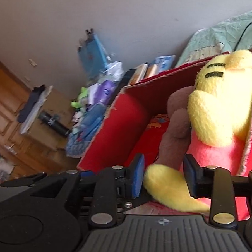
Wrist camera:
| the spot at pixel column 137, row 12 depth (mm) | 718 |
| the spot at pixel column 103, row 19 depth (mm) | 841 |
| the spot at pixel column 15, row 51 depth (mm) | 1701 |
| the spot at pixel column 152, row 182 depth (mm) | 150 |
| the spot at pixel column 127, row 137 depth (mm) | 417 |
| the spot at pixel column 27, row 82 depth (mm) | 2300 |
